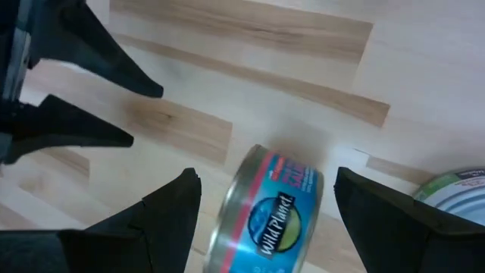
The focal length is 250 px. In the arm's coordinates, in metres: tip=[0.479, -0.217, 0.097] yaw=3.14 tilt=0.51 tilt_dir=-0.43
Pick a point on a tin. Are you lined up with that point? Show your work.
Tin: pixel (264, 216)
Spot straight below the gripper: (285, 168)
Offset right in the image ≈ -0.002 m
Offset up in the image ≈ -0.018 m
Image right, in the arm's axes = (cos(yaw), sin(yaw)) = (cos(3.14), sin(3.14)) = (-1.000, 0.002)
Image up, in the arm's axes = (-sin(yaw), cos(yaw)) = (-0.002, -1.000)
Move = offset right × image right + offset up × image up = -0.002 × (-1.000, 0.002) + (-0.018) × (-0.002, -1.000) = (0.002, 0.018) m
Target = tip + move = (0.479, -0.217) + (0.002, 0.018) = (0.481, -0.199) m
Distance to move = √(0.002² + 0.018²) = 0.018 m
Lined up (within 0.02 m)? 0.018 < 0.02, so yes
